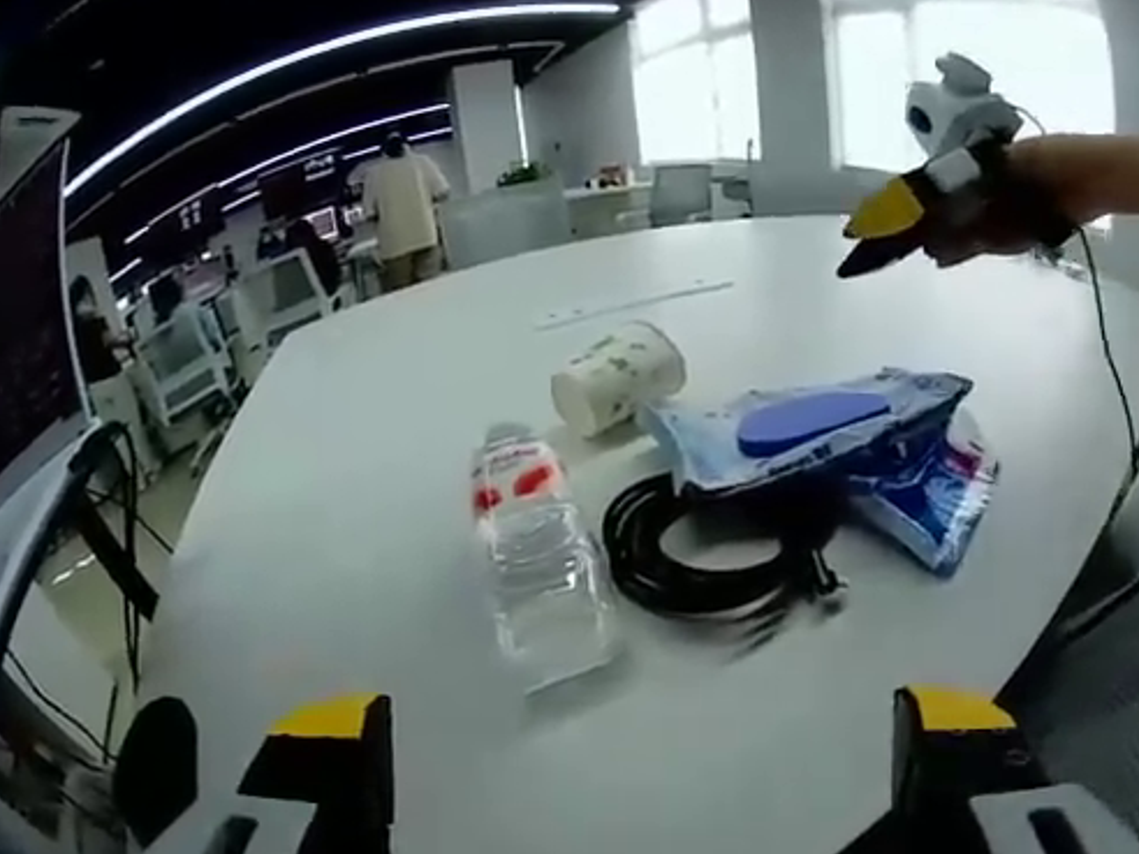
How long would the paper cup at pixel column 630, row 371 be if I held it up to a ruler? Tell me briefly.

It comes to about 9.8 cm.

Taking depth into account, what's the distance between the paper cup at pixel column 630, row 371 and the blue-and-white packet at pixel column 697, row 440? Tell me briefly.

Somewhere around 7.8 cm.

